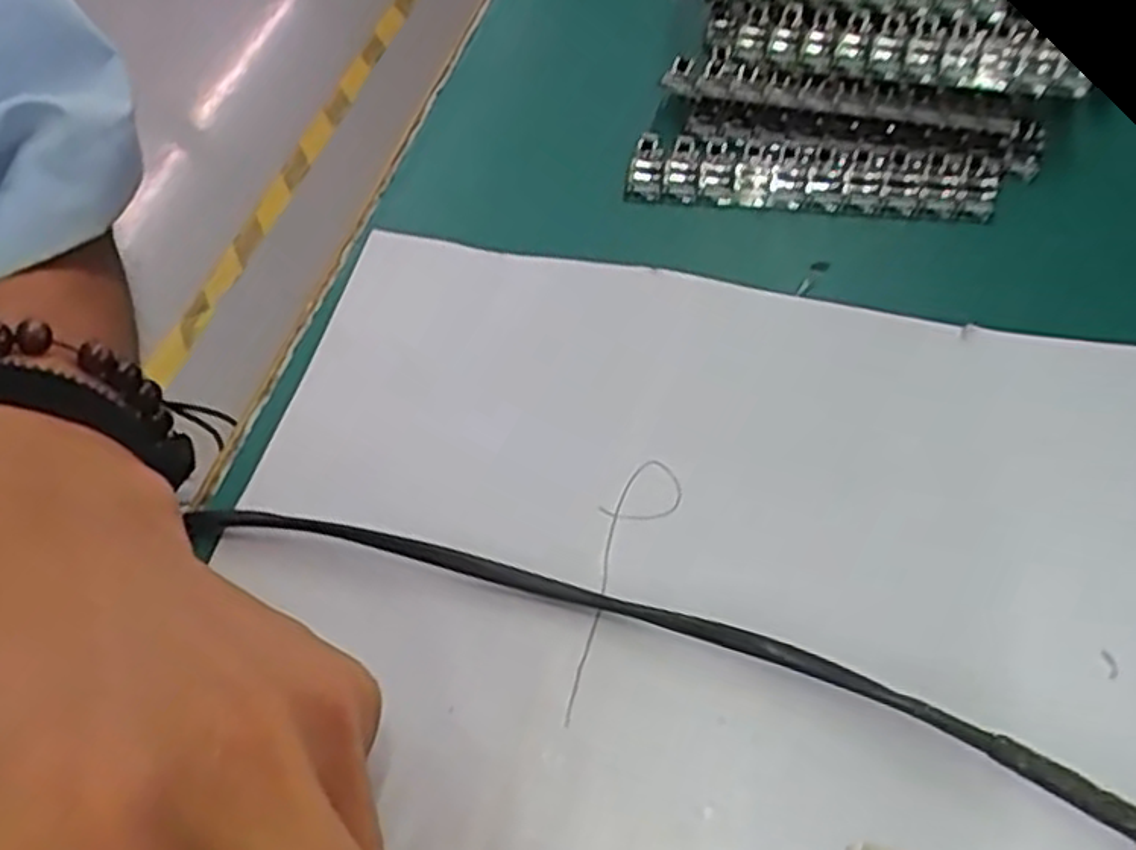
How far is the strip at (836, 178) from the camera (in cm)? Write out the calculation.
Edge pixels: (629, 164), (1000, 190)
Real span ≈ 11.5 cm
Span in pixels = √((1000 − 629)² + (190 − 164)²) = 372 px
Focal length ≈ 950 px
Distance from the camera = focal length × real span ÷ span in pixels = 950 × 11.5 ÷ 372 = 29.4 cm
